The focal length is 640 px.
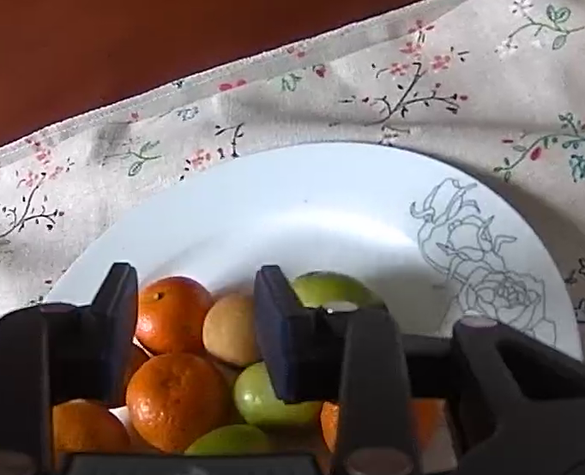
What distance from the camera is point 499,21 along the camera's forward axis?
27.1cm

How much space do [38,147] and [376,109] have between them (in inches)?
7.31

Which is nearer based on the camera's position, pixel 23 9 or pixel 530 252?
pixel 530 252

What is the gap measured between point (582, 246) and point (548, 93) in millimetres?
75

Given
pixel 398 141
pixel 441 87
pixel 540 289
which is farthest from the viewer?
pixel 441 87

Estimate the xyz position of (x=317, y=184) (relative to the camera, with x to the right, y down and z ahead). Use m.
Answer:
(0.010, -0.020, 0.247)

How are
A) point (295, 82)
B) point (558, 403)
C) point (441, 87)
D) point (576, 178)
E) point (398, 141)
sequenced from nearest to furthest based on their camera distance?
point (558, 403)
point (576, 178)
point (398, 141)
point (441, 87)
point (295, 82)

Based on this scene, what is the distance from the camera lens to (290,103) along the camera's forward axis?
0.965 ft

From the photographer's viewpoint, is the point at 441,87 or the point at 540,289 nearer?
the point at 540,289

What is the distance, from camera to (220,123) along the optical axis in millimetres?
286

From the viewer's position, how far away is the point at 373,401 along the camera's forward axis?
7.7 cm

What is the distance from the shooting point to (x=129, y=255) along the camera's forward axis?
0.843 feet

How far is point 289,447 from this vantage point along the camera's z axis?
180mm

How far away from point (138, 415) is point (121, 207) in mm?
126

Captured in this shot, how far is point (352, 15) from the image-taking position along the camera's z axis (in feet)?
0.968

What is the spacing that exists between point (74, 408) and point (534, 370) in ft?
0.508

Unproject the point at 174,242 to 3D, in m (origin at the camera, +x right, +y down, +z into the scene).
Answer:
(-0.047, 0.002, 0.256)

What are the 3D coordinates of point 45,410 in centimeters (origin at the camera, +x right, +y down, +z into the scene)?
(-2.8, 2.1, 6.9)

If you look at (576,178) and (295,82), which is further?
(295,82)

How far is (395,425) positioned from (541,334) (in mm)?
125

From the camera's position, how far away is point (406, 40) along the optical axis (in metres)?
0.296

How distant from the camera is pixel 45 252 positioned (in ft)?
0.952

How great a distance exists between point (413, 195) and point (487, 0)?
0.118 m
